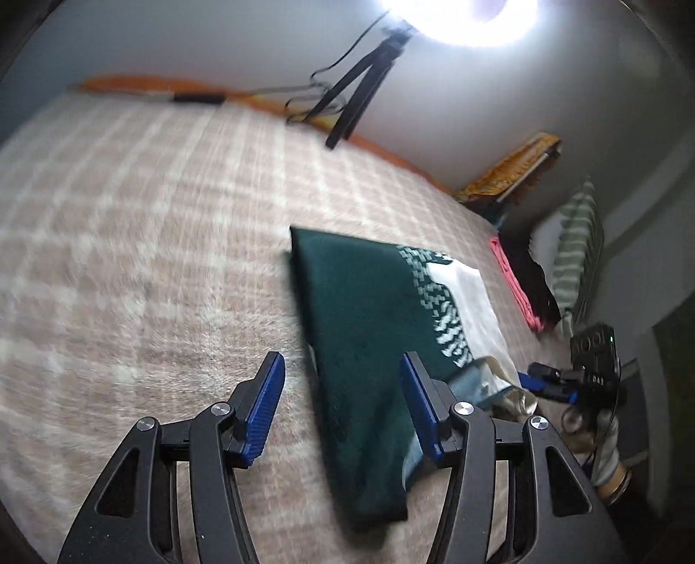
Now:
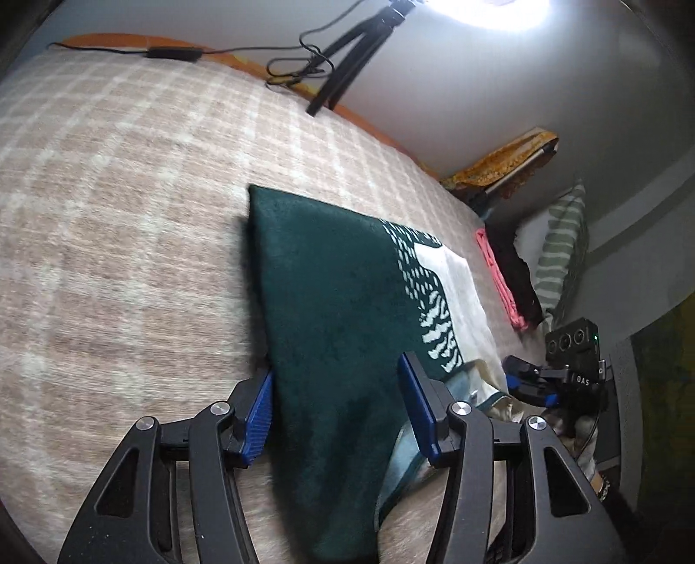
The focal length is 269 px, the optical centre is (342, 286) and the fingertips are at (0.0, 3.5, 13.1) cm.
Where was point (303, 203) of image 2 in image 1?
[333, 239]
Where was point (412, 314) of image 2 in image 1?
[427, 321]
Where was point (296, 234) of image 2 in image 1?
[329, 265]
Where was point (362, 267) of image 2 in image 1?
[382, 287]
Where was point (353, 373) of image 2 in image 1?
[377, 373]
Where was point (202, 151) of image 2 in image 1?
[245, 196]
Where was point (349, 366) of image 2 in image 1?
[374, 367]
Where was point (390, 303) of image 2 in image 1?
[407, 314]
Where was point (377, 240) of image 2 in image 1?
[394, 264]
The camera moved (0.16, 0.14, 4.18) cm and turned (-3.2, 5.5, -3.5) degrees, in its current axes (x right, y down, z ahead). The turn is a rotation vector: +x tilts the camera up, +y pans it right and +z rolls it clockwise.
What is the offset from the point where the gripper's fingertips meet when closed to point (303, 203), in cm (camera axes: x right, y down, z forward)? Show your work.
Same point in image 1: (333, 239)
Lens distortion: too large to triangulate
Depth by eye: about 14.2 cm
Right of the camera: about -2.1 cm
Down from the camera: about -4.6 cm
Offset = (right, down, depth) - fingertips = (-2.1, -4.6, 14.2) - (0.0, 3.5, 13.1) = (-2.1, -8.1, 1.1) cm
Between the fingers? no
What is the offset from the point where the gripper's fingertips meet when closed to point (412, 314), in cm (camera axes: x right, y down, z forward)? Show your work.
Same point in image 1: (427, 321)
Lens distortion: too large to triangulate
Depth by eye: about 15.5 cm
Right of the camera: about 4.2 cm
Down from the camera: about 1.6 cm
Offset = (right, down, depth) - fingertips = (4.2, 1.6, 15.5) - (0.0, 3.5, 13.1) = (4.2, -1.9, 2.4) cm
Between the fingers? no
